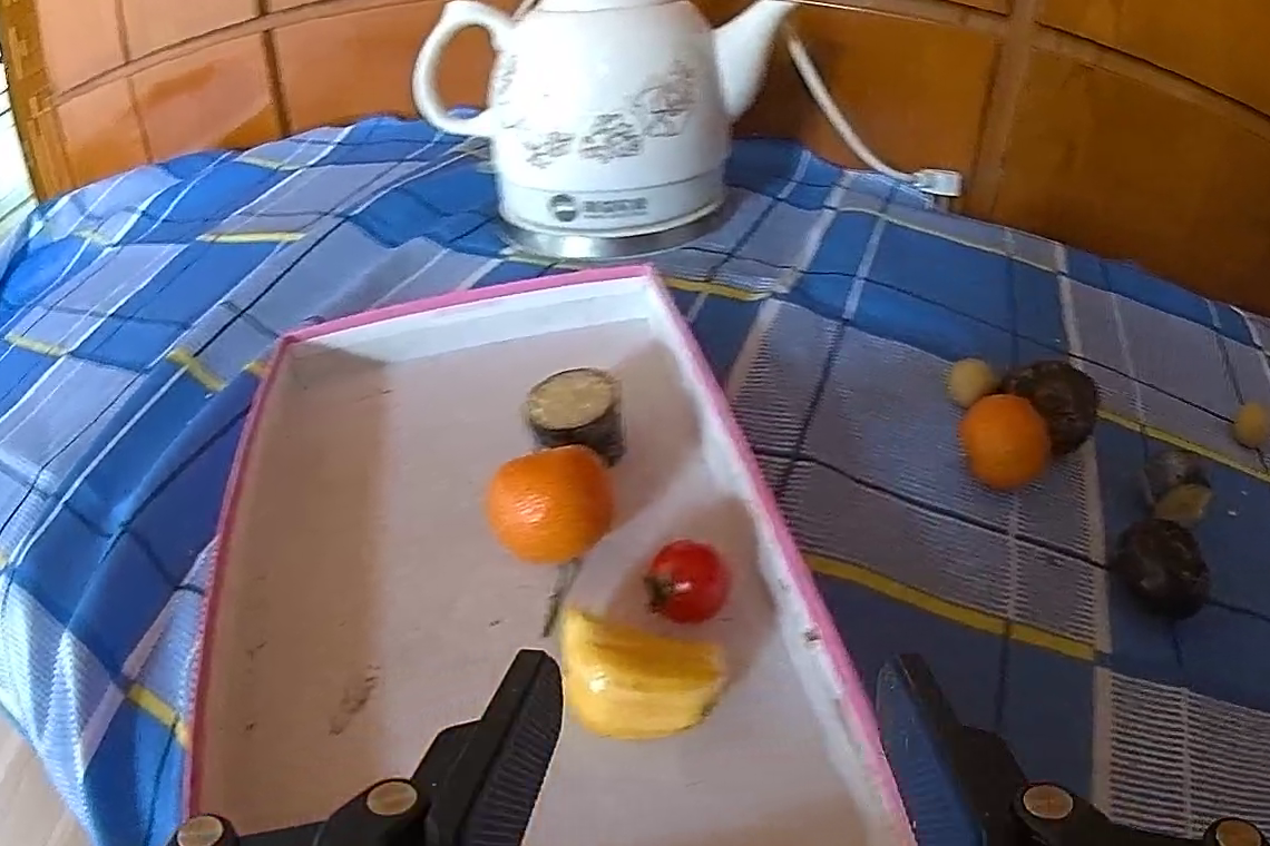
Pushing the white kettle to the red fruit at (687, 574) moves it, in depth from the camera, closer
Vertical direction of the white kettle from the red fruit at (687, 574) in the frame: up
